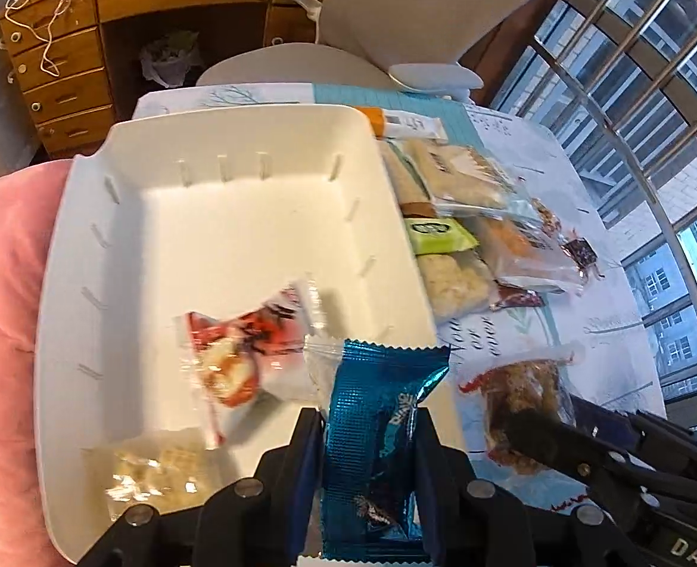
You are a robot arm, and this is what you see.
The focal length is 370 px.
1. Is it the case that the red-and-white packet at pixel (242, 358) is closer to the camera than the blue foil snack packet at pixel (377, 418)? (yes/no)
No.
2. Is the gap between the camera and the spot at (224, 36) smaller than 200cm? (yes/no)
Yes.
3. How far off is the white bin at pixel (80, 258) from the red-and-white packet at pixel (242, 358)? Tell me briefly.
That's roughly 15.6cm.
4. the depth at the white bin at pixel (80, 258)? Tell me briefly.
I'd say 22.9cm.
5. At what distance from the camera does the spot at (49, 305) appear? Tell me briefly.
I'd estimate 18.1cm.
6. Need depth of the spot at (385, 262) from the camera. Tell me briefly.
Roughly 28.4cm.
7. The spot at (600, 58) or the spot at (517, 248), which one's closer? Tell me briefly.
It's the spot at (517, 248).
